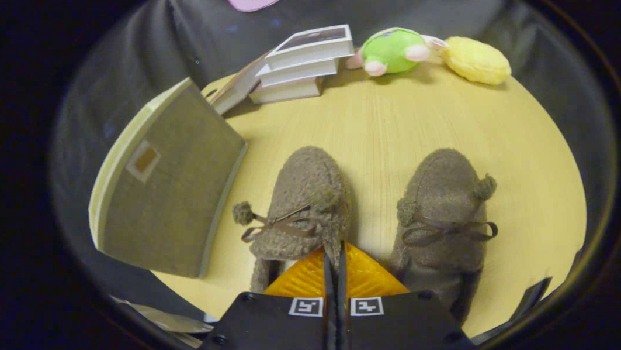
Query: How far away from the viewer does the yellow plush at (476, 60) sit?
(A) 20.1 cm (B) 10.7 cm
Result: A
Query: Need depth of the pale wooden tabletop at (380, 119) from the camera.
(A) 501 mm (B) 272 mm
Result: B
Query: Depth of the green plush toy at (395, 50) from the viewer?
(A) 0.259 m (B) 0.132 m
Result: A
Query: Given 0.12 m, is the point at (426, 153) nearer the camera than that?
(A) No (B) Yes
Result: A
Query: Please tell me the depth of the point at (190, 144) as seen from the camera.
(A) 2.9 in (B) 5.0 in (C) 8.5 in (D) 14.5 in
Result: C
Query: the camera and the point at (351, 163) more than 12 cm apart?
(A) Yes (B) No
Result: A
